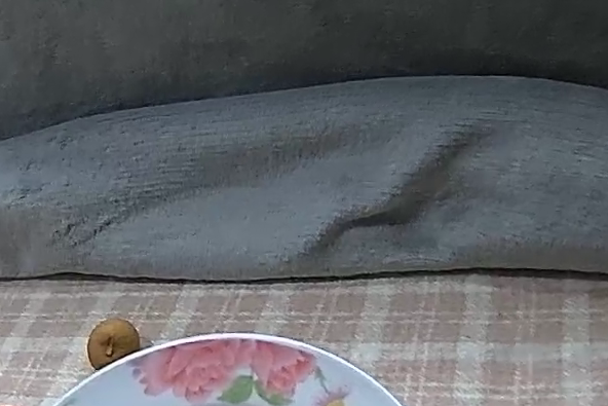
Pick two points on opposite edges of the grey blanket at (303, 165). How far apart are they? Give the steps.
Actual span ≈ 9.0 cm
Endpoints: (301, 88), (306, 278)
Span in the image = √((306 - 301)² + (278 - 88)²) = 190 px
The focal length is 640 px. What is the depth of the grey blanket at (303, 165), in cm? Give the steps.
Depth = focal length · actual span / span in the image = 640 · 9.0 / 190 = 30.3 cm
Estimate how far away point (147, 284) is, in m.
0.335
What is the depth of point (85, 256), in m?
0.331
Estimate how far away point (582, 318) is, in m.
0.257
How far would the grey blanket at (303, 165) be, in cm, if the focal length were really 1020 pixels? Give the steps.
Depth = focal length · actual span / span in the image = 1020 · 9.0 / 190 = 48.3 cm
